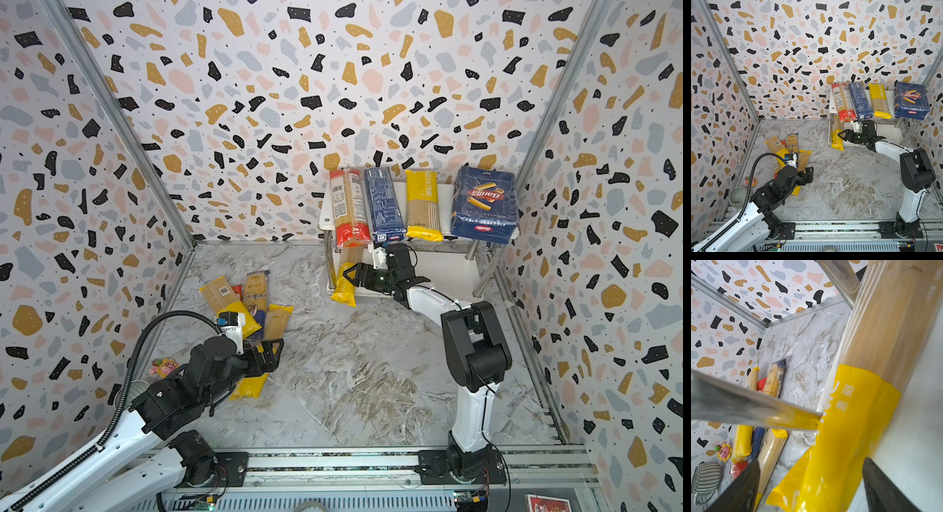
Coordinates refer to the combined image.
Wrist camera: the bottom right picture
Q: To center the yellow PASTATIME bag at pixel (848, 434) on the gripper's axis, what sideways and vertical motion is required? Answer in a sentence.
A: The sideways and vertical offset from the gripper's axis to the yellow PASTATIME bag at pixel (848, 434) is 0.032 m right and 0.000 m up.
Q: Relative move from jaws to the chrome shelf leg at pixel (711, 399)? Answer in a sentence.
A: The TCP reaches the chrome shelf leg at pixel (711, 399) after a tool-frame translation of 0.069 m left, 0.034 m up and 0.023 m forward.
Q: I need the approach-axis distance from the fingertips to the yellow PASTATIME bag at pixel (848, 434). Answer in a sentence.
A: Looking down the gripper's axis, the fingertips are behind the yellow PASTATIME bag at pixel (848, 434) by 0.025 m.
